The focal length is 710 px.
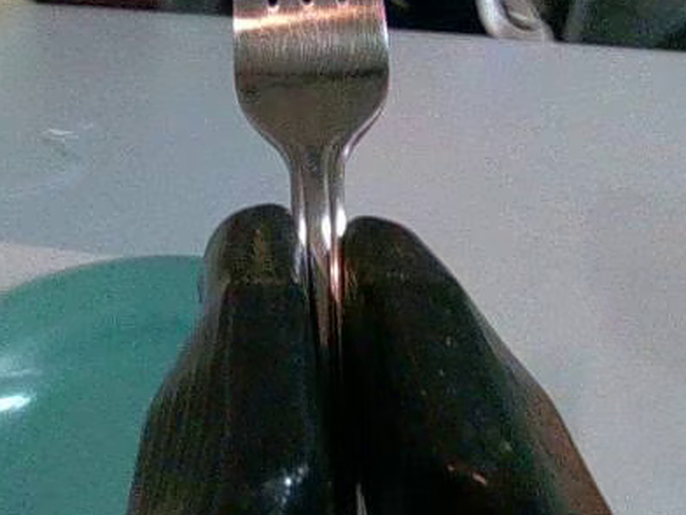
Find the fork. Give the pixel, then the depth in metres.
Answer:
(308, 9), 0.113 metres

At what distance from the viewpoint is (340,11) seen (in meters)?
0.113

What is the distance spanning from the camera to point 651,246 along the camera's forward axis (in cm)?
41.1

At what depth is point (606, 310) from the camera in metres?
0.364

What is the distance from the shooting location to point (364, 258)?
0.082 metres

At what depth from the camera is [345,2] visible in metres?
0.113

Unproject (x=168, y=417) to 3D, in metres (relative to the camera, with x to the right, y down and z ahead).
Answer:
(-0.016, 0.014, 0.063)

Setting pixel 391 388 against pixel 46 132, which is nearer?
pixel 391 388

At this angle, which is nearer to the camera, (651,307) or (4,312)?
(4,312)

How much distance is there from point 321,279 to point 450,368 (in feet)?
0.097

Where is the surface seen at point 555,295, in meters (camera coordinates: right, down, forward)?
(0.105, 0.018, 0.370)

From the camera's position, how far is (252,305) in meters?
0.072

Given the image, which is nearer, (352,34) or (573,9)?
(352,34)

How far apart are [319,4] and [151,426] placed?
2.99 inches

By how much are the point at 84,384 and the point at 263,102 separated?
0.673 ft

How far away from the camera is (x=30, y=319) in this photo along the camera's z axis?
0.279 metres

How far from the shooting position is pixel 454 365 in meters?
0.066
